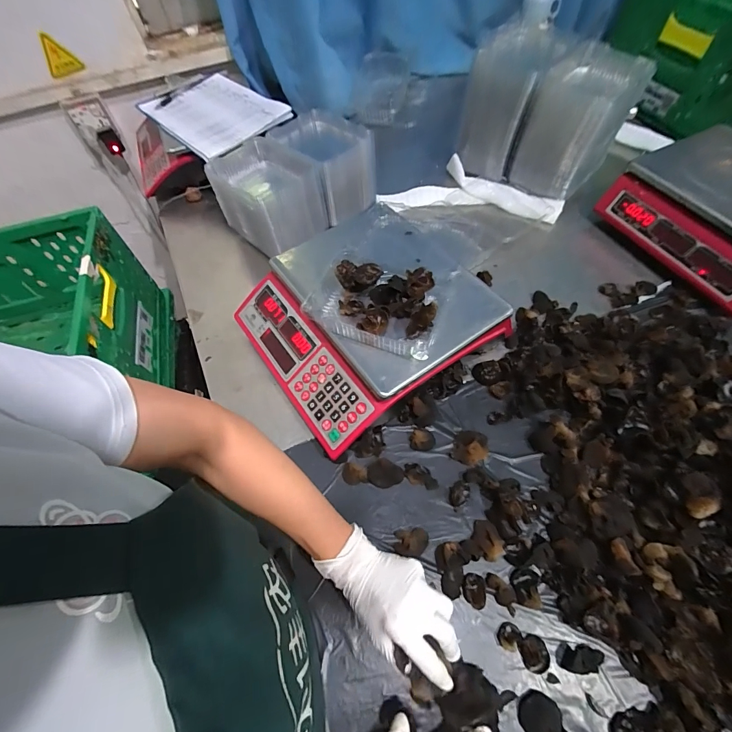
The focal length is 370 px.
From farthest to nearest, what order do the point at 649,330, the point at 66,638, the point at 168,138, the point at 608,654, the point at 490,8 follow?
the point at 490,8 > the point at 168,138 > the point at 649,330 > the point at 608,654 > the point at 66,638

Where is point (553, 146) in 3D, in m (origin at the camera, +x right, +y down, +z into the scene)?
(0.353, -0.414, 0.689)

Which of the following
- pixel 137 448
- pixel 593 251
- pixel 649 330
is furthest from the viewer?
pixel 593 251

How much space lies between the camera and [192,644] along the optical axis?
194 millimetres

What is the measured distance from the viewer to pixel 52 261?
2.389 ft

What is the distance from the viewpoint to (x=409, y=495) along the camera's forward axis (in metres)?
0.474

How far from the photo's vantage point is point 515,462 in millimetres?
484

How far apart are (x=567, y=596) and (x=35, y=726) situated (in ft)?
1.453

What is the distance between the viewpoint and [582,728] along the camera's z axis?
1.165 feet

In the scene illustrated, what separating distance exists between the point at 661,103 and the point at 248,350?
1064 mm

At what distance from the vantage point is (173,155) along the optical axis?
0.747 meters

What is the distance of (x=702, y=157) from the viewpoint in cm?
63.0

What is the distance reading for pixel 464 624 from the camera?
0.401 meters

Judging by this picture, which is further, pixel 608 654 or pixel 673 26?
pixel 673 26

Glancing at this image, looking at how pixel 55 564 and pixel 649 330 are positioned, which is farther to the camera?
pixel 649 330

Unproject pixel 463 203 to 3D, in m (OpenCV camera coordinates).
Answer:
(0.201, -0.336, 0.756)

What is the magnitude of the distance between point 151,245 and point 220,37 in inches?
23.62

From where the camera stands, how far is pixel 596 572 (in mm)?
401

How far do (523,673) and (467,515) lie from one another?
15.5cm

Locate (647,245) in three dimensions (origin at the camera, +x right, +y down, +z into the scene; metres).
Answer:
(0.486, -0.207, 0.632)

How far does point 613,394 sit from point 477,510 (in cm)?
23.6

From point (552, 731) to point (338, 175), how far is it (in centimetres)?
78.5

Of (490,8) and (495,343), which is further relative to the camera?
(490,8)
